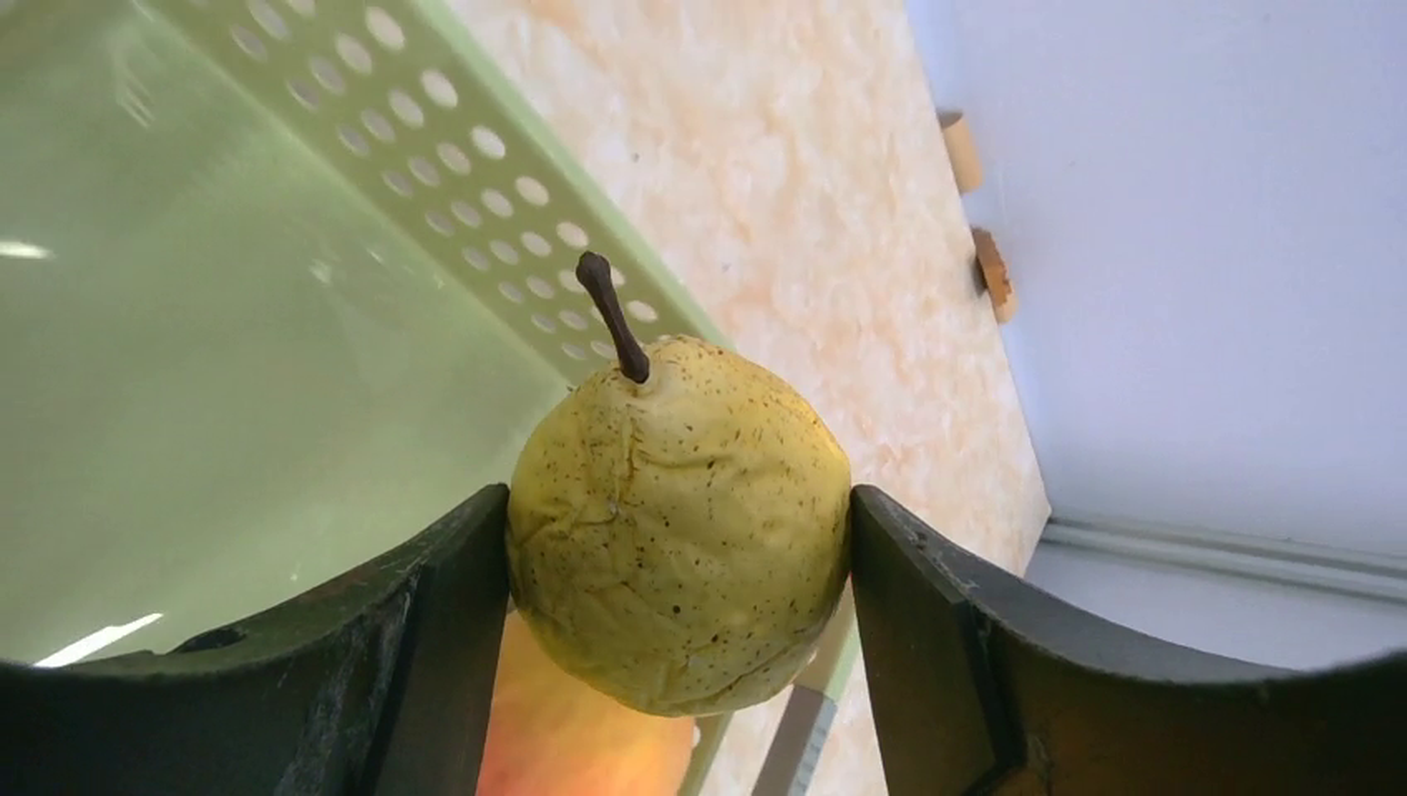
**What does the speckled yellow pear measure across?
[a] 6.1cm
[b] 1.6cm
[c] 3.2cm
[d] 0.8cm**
[a]

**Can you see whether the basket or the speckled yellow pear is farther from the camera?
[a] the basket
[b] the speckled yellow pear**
[a]

